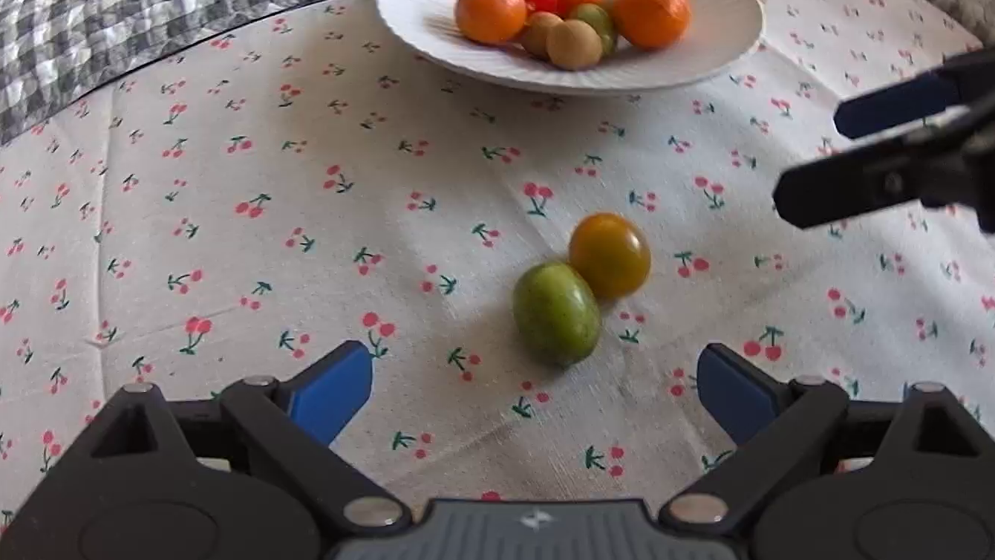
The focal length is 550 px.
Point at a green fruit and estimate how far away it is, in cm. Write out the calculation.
Location: (556, 314)
Endpoints: (533, 267), (579, 359)
Apparent span = √((579 - 533)² + (359 - 267)²) = 103 px
Physical span ≈ 3.3 cm
Depth = focal length · physical span / apparent span = 550 · 3.3 / 103 = 17.6 cm
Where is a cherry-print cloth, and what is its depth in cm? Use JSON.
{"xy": [292, 186], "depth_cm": 23.3}
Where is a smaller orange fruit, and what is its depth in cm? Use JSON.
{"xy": [490, 12], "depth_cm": 26.3}
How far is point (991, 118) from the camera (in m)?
0.096
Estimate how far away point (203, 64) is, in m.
0.297
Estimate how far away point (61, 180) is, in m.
0.233
